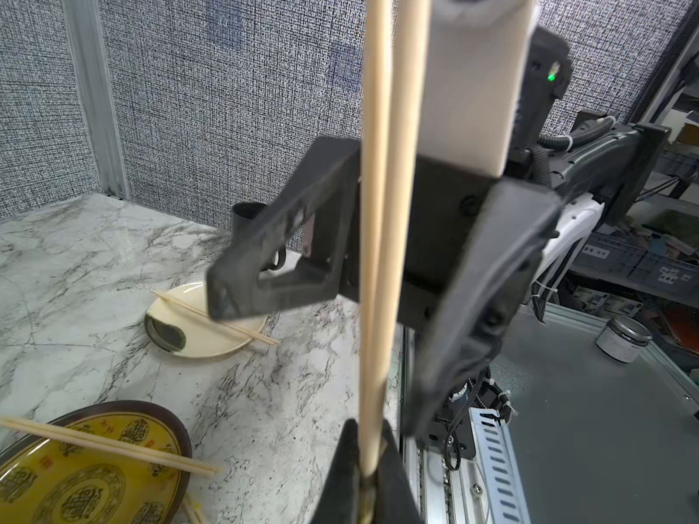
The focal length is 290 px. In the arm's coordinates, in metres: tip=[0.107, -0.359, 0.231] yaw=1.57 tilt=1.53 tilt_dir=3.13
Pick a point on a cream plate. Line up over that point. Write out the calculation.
Cream plate: at (202, 339)
Spot straight below the gripper: below the picture
Error right in the picture ≈ -0.158 m
Error up in the picture ≈ 0.228 m
Picture right, in the arm's axes = (cos(yaw), sin(yaw)) = (cos(1.57), sin(1.57)) = (0.001, 1.000)
Picture up, in the arm's axes = (-sin(yaw), cos(yaw)) = (-1.000, 0.001)
Move = error right · picture right + error up · picture up = -0.158 · (0.001, 1.000) + 0.228 · (-1.000, 0.001) = (-0.228, -0.158) m
Goal = tip + move = (0.107, -0.359) + (-0.228, -0.158) = (-0.121, -0.517) m
Length of the move = √((-0.228)² + (-0.158)²) = 0.277 m
Lined up before the move (within 0.02 m)? 0.277 ≥ 0.02, so no
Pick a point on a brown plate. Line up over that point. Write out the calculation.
Brown plate: at (66, 480)
Spot straight below the gripper: below the picture
Error right in the picture ≈ -0.194 m
Error up in the picture ≈ 0.070 m
Picture right, in the arm's axes = (cos(yaw), sin(yaw)) = (cos(1.57), sin(1.57)) = (0.001, 1.000)
Picture up, in the arm's axes = (-sin(yaw), cos(yaw)) = (-1.000, 0.001)
Move = error right · picture right + error up · picture up = -0.194 · (0.001, 1.000) + 0.070 · (-1.000, 0.001) = (-0.070, -0.194) m
Goal = tip + move = (0.107, -0.359) + (-0.070, -0.194) = (0.037, -0.553) m
Length of the move = √((-0.070)² + (-0.194)²) = 0.206 m
Lined up before the move (within 0.02 m)? 0.206 ≥ 0.02, so no
